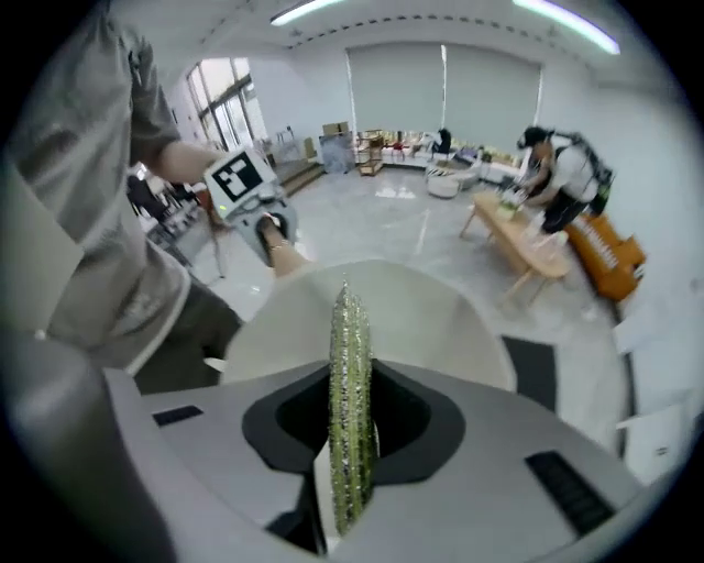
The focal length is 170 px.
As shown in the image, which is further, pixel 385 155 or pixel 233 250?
pixel 385 155

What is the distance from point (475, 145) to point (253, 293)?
4411 mm

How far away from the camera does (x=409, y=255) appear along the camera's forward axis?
5.032ft

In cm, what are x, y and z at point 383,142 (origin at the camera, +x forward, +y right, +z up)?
(296.5, 57.6, 296.1)

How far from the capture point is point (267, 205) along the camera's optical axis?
237 millimetres

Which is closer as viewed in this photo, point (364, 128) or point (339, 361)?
point (339, 361)

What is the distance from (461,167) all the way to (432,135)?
109.8 centimetres

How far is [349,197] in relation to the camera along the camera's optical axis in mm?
2417

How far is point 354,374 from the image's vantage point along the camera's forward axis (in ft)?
0.240

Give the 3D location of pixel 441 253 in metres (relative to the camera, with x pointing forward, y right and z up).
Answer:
(1.512, 0.828, 0.259)

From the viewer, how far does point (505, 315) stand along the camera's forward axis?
105.0cm

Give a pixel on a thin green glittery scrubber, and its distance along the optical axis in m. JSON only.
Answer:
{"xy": [350, 385], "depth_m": 0.071}

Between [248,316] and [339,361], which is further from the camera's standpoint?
[248,316]

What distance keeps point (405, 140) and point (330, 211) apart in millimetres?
2515

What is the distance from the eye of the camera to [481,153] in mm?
2333

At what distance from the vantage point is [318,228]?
77.86 inches

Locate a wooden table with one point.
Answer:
[521,238]

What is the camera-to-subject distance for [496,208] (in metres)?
1.064

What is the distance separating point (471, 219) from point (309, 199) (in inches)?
90.91
